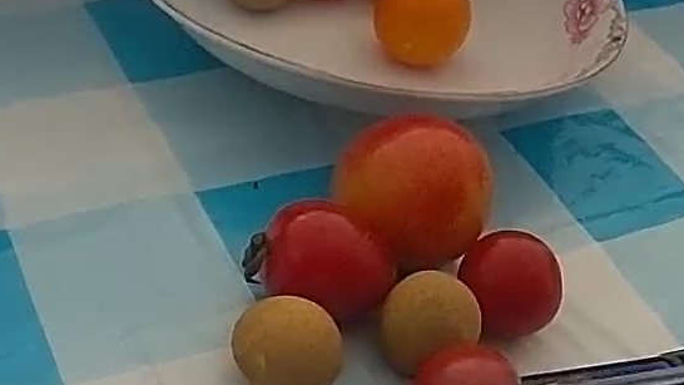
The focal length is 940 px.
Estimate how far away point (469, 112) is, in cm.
27.6
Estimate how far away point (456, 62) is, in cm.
32.3
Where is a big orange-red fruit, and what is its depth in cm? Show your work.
Location: (415, 178)
Edges: (365, 129), (474, 240)
Apparent size = √((474 − 365)² + (240 − 129)²) = 156 px
Actual size ≈ 4.1 cm
Depth = focal length × actual size ÷ apparent size = 940 × 4.1 ÷ 156 = 24.7 cm
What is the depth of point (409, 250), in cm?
24.1
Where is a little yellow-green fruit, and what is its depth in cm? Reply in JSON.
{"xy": [282, 342], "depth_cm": 21.9}
